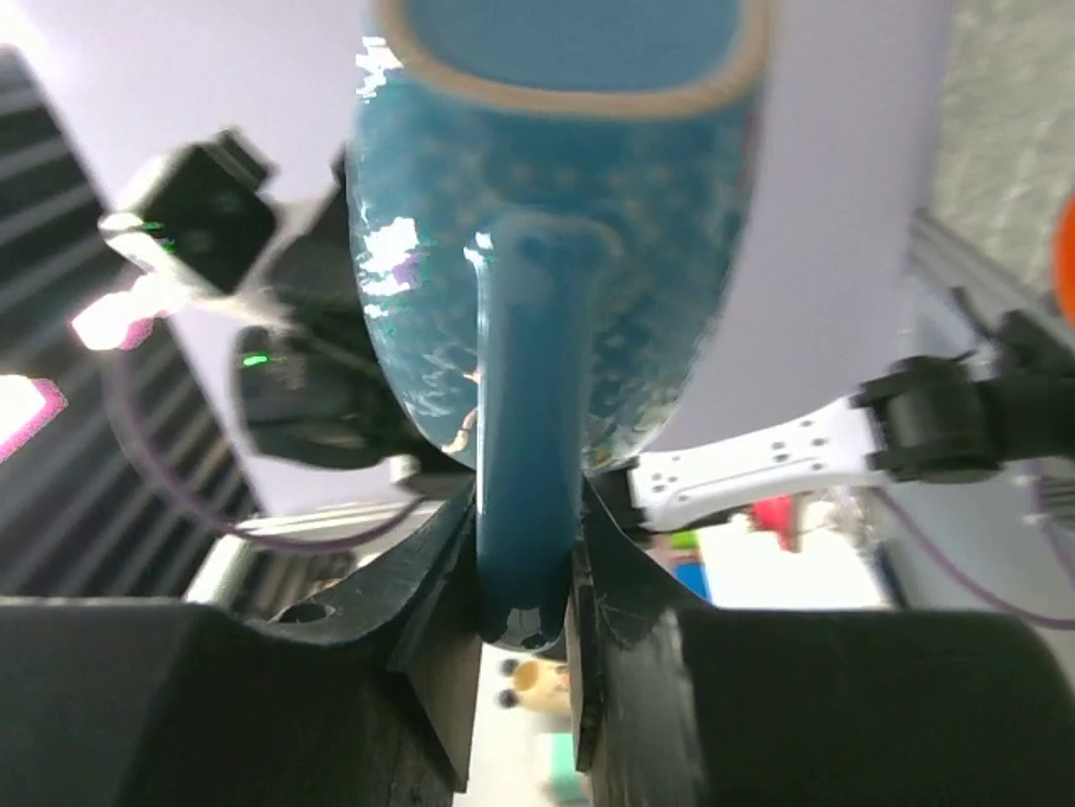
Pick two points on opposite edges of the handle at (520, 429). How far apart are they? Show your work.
True size ≈ 1.6 cm
Endpoints: (477, 424), (584, 438)
Size in the image = √((584 - 477)² + (438 - 424)²) = 108 px
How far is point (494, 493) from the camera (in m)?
0.103
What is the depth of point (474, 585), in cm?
11.4
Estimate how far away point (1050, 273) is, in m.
0.493
